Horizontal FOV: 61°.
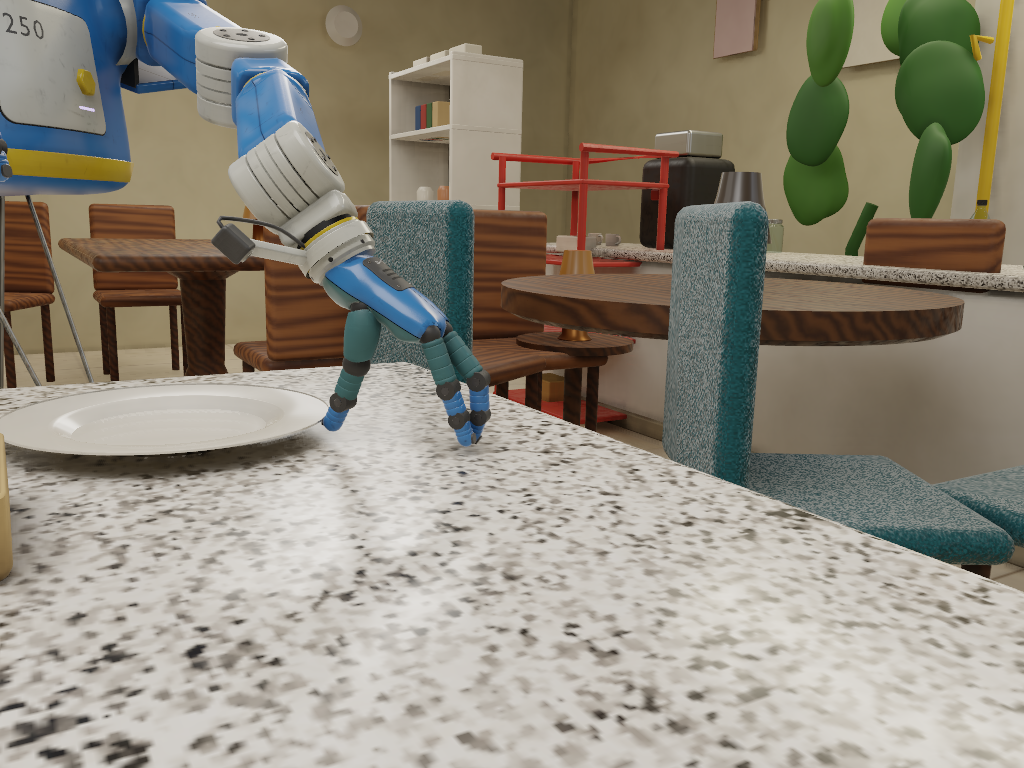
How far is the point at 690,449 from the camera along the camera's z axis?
148.5cm

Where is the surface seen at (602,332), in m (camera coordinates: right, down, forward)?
(0.197, -0.112, 1.882)

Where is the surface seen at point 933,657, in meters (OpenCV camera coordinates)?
(0.186, 0.121, 0.381)

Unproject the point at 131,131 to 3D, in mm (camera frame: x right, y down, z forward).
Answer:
(-2540, -1686, 5769)

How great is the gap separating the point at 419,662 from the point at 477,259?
2944mm

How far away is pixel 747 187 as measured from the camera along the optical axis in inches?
87.19

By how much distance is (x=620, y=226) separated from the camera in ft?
22.848

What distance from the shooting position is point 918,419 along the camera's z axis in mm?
2748

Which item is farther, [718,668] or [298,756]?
[718,668]

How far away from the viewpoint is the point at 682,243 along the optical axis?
1.588 meters

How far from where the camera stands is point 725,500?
1.939 ft

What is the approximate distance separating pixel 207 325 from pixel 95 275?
152.4 centimetres

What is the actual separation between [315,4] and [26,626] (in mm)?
6606

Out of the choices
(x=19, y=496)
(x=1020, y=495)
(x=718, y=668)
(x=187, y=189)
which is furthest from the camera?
(x=187, y=189)

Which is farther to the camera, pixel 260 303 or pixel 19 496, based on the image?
pixel 260 303

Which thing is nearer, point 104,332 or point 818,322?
point 818,322

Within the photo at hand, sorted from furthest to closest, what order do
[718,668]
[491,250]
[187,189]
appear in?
[187,189], [491,250], [718,668]

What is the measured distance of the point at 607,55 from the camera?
6944 mm

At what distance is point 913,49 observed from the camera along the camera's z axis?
362.5cm

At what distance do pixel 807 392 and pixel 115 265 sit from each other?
96.11 inches

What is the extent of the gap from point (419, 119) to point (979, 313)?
409.3 cm

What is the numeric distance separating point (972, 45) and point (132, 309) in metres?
5.184

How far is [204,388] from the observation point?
0.840 m
